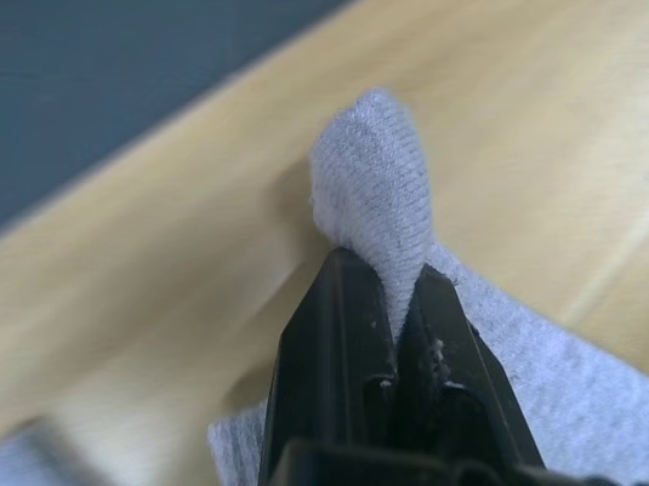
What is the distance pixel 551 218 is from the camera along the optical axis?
13.4 centimetres

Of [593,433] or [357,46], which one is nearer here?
[593,433]

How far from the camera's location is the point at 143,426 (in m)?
0.10

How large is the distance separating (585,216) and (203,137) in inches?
4.33

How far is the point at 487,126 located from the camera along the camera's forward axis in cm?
14.2

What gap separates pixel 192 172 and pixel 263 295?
0.04 metres

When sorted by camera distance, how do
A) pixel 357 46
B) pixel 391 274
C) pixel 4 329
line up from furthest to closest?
pixel 357 46
pixel 4 329
pixel 391 274

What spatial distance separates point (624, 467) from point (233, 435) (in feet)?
0.27

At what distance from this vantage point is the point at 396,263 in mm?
74

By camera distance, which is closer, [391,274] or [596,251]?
[391,274]

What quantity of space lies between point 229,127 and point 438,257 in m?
0.06

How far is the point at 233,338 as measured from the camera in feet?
0.35

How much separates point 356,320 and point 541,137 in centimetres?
10.7

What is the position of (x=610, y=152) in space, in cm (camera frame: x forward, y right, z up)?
(14.5, 8.8, 2.8)

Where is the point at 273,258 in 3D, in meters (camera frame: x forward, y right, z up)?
(0.113, -0.012, -0.004)

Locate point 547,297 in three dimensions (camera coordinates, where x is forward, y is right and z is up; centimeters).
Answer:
(12.4, 5.9, -1.4)

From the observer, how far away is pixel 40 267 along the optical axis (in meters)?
0.11

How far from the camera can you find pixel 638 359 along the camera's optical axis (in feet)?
0.40

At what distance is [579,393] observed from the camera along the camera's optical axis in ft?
0.35

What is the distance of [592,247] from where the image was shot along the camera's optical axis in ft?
0.44

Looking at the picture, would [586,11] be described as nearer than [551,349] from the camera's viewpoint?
No

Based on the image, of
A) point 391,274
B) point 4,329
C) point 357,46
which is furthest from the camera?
point 357,46

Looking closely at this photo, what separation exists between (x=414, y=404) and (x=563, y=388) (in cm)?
5.7
